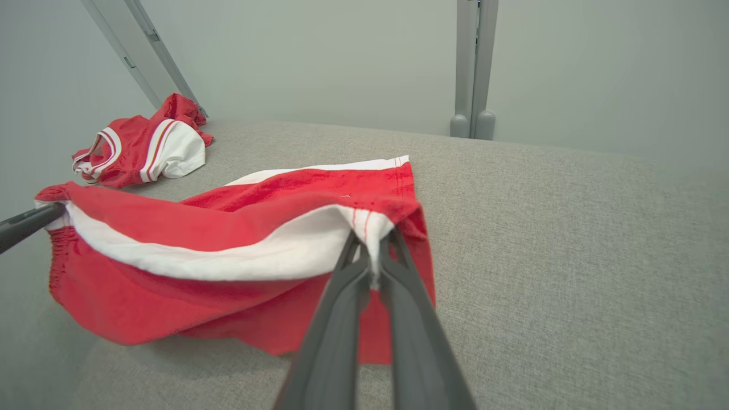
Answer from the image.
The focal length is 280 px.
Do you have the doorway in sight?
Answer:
no
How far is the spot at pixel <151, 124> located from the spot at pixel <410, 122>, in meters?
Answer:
0.531 m
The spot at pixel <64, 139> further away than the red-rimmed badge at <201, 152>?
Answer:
can't see any red-rimmed badge
